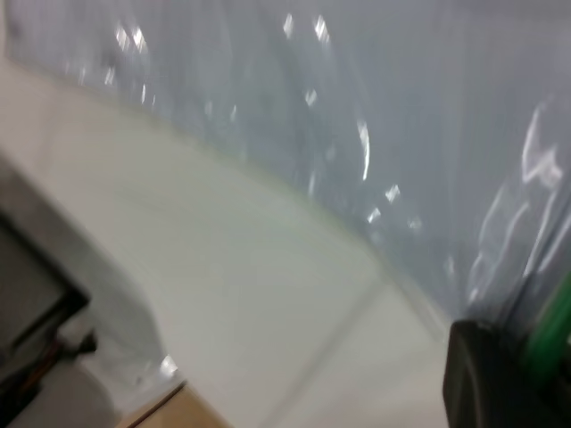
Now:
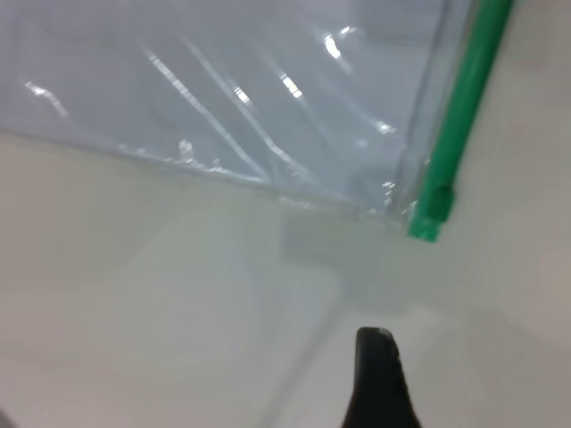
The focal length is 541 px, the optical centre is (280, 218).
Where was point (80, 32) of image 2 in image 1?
out of view
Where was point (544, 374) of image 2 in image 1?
out of view
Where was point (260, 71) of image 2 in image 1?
out of view
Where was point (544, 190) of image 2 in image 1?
out of view
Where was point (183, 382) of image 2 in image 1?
[298, 257]
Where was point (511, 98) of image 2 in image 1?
out of view
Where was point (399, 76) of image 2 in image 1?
out of view
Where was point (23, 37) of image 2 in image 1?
out of view
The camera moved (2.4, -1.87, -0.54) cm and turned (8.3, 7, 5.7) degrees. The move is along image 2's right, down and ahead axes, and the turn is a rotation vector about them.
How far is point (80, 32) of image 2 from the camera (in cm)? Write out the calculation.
In image 1: out of view, so can't triangulate
Depth by eye ≈ 18.7 cm
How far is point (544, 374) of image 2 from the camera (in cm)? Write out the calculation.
In image 1: out of view, so can't triangulate
Depth by eye ≈ 20.8 cm
